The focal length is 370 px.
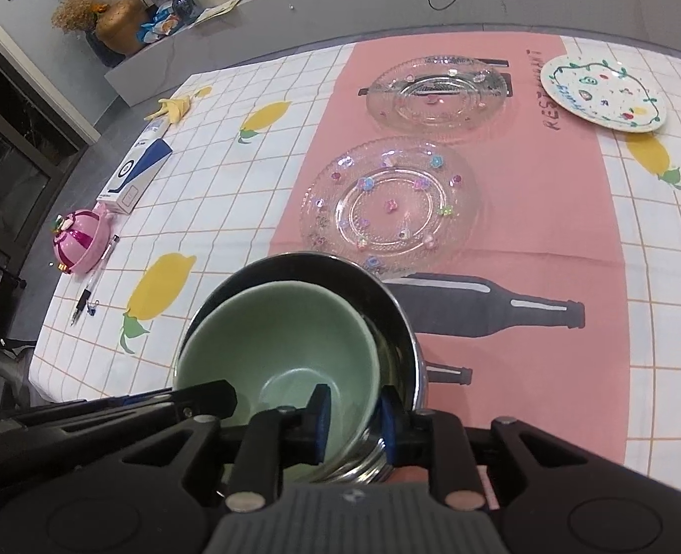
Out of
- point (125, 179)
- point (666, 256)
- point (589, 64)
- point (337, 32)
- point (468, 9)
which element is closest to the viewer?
point (666, 256)

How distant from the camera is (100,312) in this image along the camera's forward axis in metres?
0.39

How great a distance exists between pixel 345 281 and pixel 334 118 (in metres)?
0.29

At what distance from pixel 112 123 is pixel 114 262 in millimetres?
2167

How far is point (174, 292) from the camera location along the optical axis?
0.35m

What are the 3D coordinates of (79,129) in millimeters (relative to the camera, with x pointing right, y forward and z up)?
(-1625, 1775, 949)

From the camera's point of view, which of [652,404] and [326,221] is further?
[326,221]

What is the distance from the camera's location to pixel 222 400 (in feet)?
0.48

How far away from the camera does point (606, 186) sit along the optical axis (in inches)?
9.75

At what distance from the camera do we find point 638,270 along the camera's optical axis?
0.21m

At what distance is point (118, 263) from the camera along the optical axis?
1.360ft

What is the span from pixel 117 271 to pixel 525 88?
51.3 centimetres

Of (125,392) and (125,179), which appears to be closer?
(125,392)

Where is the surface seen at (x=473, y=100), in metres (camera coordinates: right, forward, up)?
(0.133, 0.338, 0.183)

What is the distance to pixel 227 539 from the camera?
1.69 inches

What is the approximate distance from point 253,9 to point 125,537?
172.3cm

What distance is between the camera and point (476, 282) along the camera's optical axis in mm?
250

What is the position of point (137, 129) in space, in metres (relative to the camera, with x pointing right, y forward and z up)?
(-1.065, 1.656, 0.790)

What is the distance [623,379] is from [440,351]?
0.13 m

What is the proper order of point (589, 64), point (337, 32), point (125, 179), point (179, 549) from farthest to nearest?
point (337, 32), point (125, 179), point (589, 64), point (179, 549)

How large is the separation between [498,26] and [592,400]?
1.40 m

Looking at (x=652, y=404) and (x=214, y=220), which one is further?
(x=214, y=220)

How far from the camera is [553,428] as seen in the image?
0.19 m
